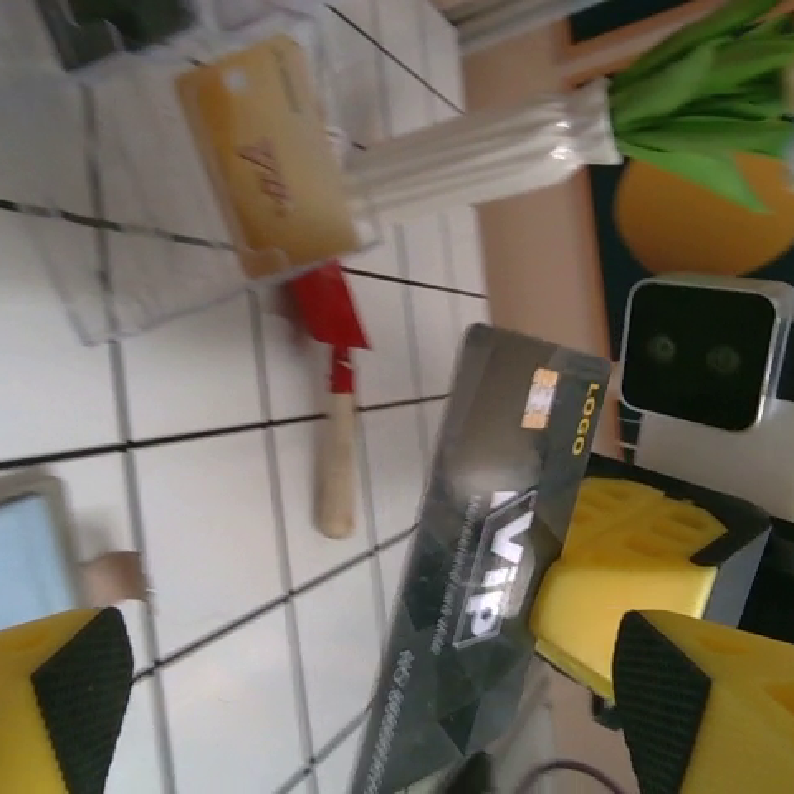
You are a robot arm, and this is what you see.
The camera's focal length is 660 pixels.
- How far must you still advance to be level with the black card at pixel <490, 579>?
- Around 2.8 centimeters forward.
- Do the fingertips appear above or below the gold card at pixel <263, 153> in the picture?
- In the picture, the fingertips are below the gold card at pixel <263, 153>.
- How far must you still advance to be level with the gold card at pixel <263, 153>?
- Around 22.2 centimeters forward.
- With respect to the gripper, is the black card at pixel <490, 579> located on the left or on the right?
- From what I can see, right.
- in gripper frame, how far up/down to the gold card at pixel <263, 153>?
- The gripper should go 4.4 centimeters up.
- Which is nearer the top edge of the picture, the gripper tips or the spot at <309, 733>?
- The gripper tips are closer to the top edge than the spot at <309, 733>.
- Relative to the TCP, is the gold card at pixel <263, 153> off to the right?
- No
